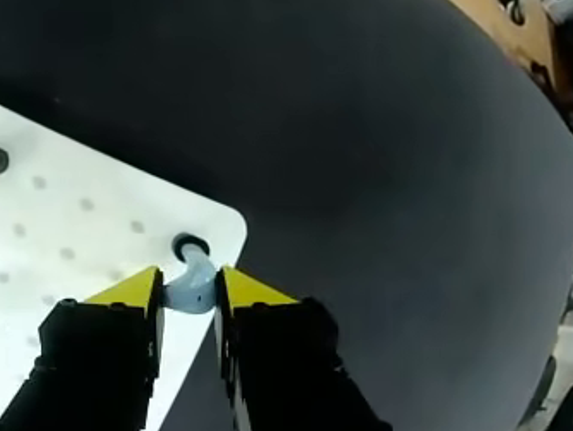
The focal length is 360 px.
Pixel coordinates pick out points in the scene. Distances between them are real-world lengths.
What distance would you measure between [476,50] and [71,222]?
0.267 m

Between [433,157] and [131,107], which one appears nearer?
[131,107]

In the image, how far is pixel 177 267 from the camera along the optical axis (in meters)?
0.134

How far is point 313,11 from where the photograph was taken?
6.36 inches

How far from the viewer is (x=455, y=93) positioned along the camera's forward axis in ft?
0.671

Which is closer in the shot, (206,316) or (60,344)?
(60,344)

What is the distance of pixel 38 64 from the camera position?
0.363 ft

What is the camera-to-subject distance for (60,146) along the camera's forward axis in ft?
0.372

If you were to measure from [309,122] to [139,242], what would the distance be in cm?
9.0

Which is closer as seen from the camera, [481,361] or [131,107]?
[131,107]

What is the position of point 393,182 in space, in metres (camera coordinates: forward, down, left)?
(0.181, -0.015, -0.055)

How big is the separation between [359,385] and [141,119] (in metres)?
0.170

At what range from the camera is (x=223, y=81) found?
14.4 cm

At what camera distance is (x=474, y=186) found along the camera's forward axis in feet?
0.693

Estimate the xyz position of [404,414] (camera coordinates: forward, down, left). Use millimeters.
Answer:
(197, 127, -79)

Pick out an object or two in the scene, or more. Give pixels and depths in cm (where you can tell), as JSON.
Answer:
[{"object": "small pale-blue earbud", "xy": [182, 291], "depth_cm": 10.9}, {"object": "black peg", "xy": [179, 248]}]

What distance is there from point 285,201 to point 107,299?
8.6cm

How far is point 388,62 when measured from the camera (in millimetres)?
181
